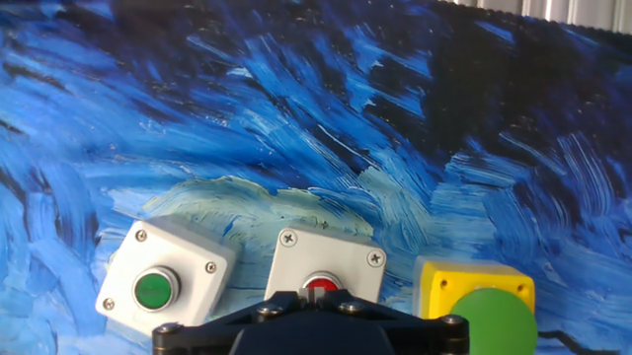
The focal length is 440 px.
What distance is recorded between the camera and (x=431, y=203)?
36.9cm

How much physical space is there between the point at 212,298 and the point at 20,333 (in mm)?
195

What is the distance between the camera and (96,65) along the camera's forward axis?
37.3cm

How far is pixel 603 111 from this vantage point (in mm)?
370

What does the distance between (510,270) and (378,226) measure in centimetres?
10.3

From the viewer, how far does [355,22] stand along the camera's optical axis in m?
0.37

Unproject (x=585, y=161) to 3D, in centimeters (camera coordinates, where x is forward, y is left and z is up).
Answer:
(37.0, -22.0, 1.0)

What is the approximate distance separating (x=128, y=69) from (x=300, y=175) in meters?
0.17

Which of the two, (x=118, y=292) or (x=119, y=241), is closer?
(x=118, y=292)

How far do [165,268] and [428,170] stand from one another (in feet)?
0.71

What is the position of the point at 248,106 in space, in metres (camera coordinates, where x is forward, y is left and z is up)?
(0.371, 0.059, 0.056)

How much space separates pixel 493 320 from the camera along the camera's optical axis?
0.29 metres

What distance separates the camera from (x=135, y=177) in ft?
1.21

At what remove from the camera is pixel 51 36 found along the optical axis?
37.4 centimetres

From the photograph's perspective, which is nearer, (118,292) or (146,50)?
(118,292)

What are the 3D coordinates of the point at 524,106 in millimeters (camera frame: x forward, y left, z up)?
(371, -170, 55)

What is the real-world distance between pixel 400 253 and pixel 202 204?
0.553 ft

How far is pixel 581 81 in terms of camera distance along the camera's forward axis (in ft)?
1.22

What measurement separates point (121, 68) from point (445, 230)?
0.986 ft

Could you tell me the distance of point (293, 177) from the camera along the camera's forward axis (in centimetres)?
36.8
